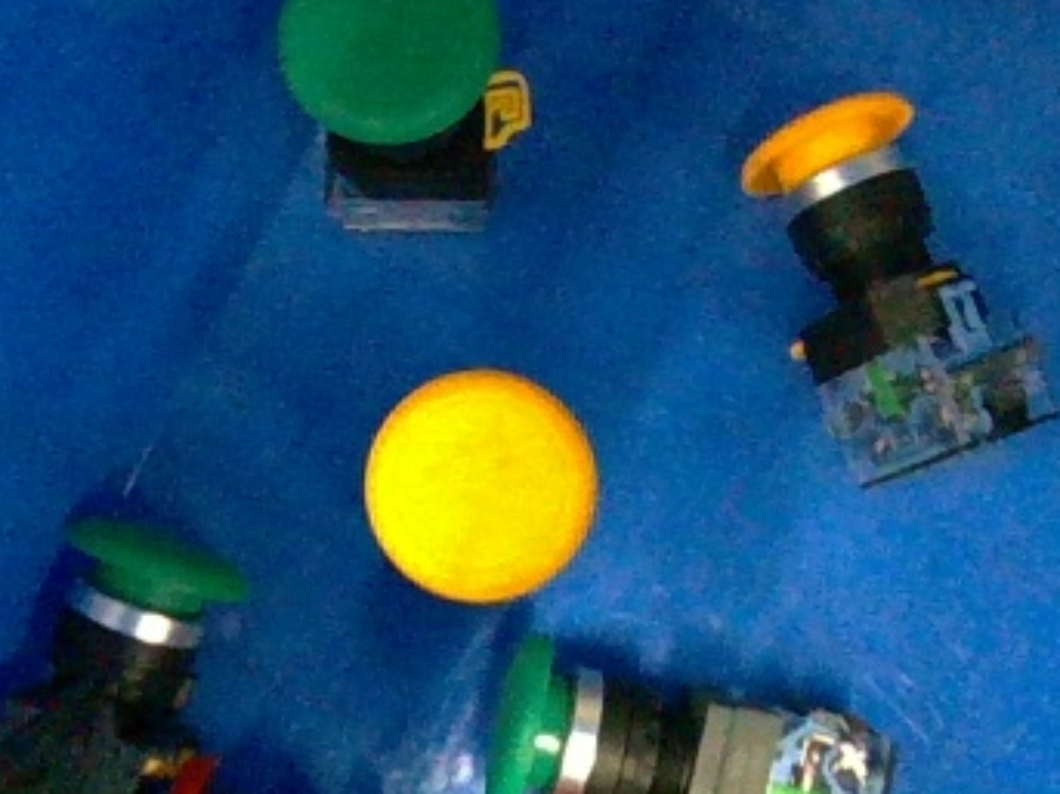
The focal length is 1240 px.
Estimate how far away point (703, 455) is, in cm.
27.3
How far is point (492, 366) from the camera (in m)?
0.28
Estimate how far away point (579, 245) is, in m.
0.28
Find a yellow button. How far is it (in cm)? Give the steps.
Pixel: (480, 483)
Edge pixels: (363, 486), (597, 486)
Size in pixels = 597 - 363 = 234 px
Actual size: about 3.8 cm
Distance = focal length * actual size / size in pixels = 1240 * 3.8 / 234 = 20.1 cm
